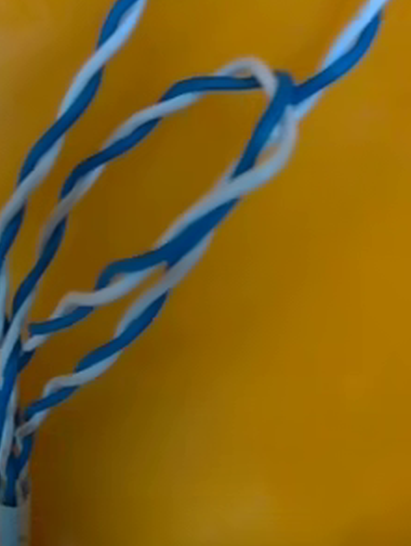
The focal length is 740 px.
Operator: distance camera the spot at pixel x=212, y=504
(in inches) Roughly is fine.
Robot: 4 in
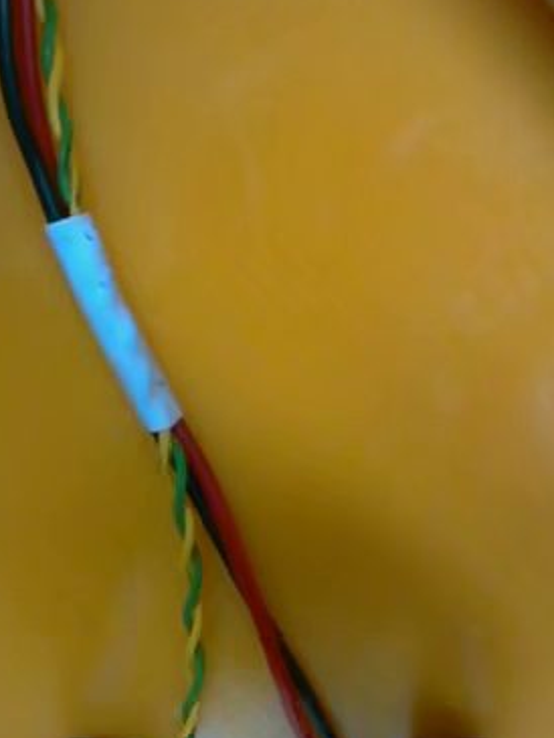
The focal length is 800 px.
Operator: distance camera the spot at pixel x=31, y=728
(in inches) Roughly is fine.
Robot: 4 in
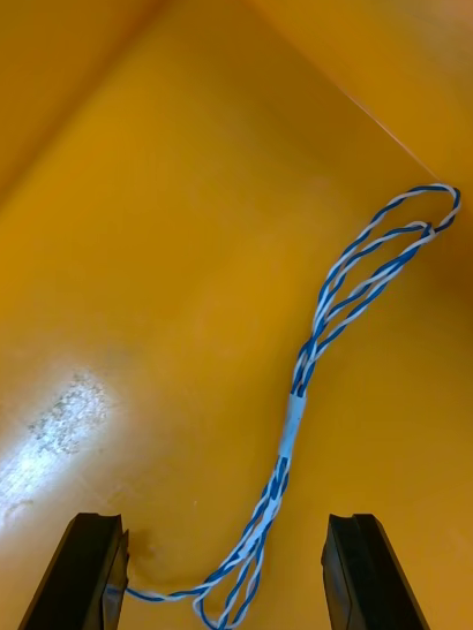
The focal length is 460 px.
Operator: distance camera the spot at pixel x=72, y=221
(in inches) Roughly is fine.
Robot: 6 in
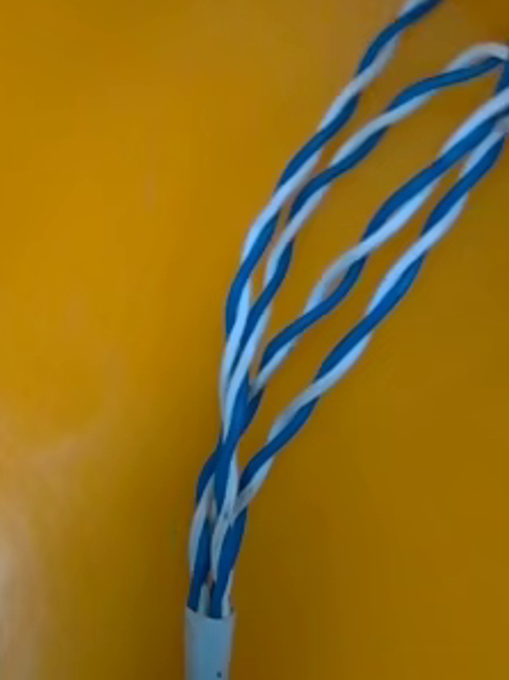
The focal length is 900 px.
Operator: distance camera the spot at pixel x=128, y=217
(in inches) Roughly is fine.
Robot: 4 in
